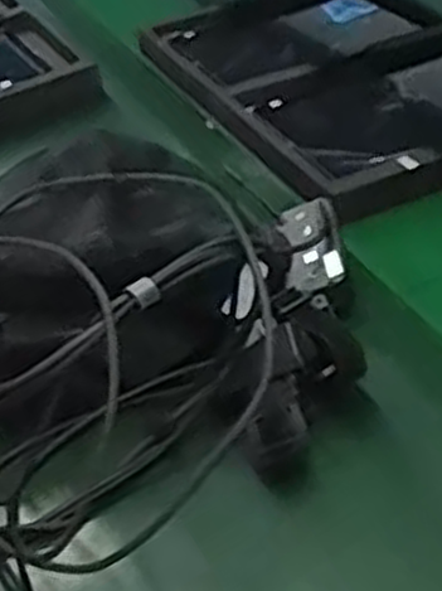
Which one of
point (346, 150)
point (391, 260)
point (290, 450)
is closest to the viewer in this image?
point (290, 450)

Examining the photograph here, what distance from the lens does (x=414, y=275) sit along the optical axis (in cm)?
75.8

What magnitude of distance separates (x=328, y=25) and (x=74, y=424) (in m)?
0.63

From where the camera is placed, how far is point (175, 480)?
0.60 meters

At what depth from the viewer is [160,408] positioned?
2.109 ft

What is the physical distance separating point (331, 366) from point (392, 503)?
0.09m

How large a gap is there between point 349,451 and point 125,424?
150 mm

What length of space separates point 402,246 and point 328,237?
90mm

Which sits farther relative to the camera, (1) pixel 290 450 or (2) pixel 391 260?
(2) pixel 391 260

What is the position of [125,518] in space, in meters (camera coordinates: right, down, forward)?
(-0.060, 0.138, 0.597)

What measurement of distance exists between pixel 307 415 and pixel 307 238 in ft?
0.54

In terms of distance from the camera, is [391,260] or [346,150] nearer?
[391,260]

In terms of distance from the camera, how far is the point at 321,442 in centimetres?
60.8

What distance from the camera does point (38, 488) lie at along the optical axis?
0.62m

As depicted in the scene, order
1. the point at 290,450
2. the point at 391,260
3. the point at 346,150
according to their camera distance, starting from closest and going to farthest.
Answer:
the point at 290,450, the point at 391,260, the point at 346,150

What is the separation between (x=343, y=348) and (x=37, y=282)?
20.2 cm

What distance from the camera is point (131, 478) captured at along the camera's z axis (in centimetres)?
61.1

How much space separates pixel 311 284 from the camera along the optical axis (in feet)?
2.28

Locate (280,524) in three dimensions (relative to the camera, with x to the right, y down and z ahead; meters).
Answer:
(0.036, 0.141, 0.600)

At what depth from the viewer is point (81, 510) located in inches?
23.65

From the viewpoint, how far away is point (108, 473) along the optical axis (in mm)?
619

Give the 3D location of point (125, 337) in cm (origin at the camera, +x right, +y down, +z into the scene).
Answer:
(-6.9, 3.0, 67.9)
